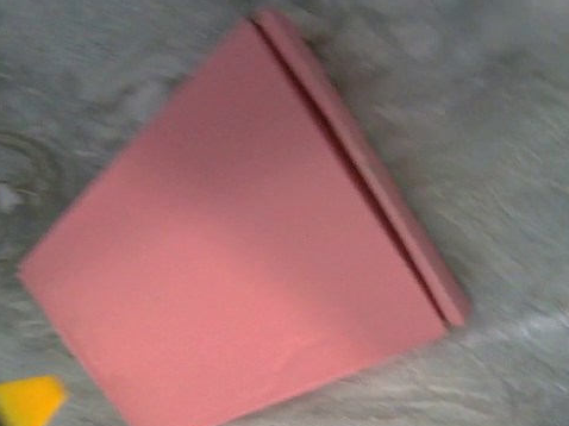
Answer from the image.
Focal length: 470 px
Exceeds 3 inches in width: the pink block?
yes
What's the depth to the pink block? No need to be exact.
8 inches
